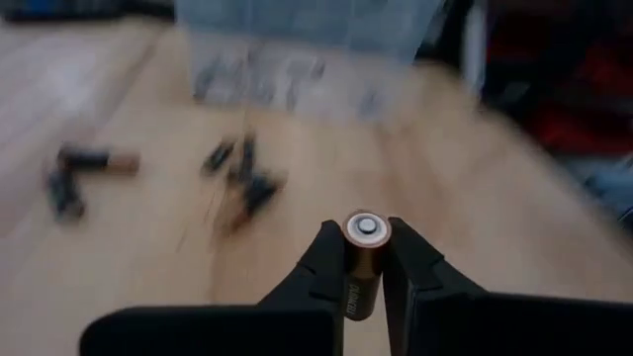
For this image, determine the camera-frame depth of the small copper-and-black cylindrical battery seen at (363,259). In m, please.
0.086 m
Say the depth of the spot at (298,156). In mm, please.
280 mm
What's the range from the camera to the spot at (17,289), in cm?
15.2 cm
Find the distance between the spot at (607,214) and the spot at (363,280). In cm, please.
32.2 cm
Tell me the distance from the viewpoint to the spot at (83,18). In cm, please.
43.9 cm
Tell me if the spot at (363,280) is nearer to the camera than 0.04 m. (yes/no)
no
